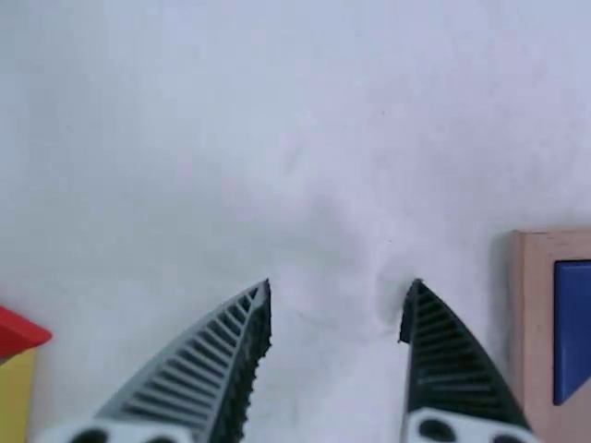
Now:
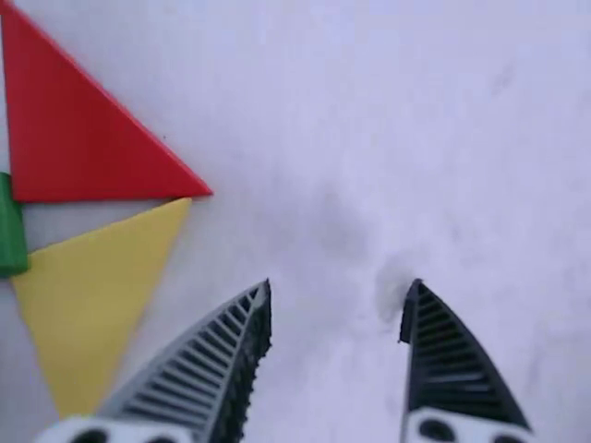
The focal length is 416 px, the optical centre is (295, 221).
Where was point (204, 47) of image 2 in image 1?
[7, 200]
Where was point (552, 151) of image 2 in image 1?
[361, 218]
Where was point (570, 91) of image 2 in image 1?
[363, 157]
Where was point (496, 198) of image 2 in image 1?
[320, 275]
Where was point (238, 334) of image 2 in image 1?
on the gripper
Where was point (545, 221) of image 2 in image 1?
[371, 285]
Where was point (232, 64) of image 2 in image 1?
[37, 209]
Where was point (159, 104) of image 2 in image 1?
out of view
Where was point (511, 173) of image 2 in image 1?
[327, 248]
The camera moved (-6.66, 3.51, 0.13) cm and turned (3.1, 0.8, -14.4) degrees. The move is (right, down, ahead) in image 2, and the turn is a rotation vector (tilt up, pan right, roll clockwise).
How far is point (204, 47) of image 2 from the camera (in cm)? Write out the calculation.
Match in image 1: (7, 200)
Lens distortion: small
Without the rotation = (7, 200) rotated by (-3.1, -0.8, 14.4) degrees = (12, 150)
Shift in x = 12 - 204 = -192 px
Pixels from centre = 12 - 295 = -283 px
Depth = (focal length * move right - pixels from centre * move ahead) / shift = (416 * (-6.66) - (-283) * 0.13) / (-192) = (-2770.56 - (-36.79)) / (-192) = -2733.77 / (-192) = 14.2 cm
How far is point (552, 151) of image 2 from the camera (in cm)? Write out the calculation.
Match in image 1: (361, 218)
Lens distortion: small
Without the rotation = (361, 218) rotated by (-3.1, -0.8, 14.4) degrees = (351, 256)
Shift in x = 351 - 552 = -201 px
Pixels from centre = 351 - 295 = 56 px
Depth = (focal length * move right - pixels from centre * move ahead) / shift = (416 * (-6.66) - 56 * 0.13) / (-201) = (-2770.56 - 7.28) / (-201) = -2777.84 / (-201) = 13.8 cm
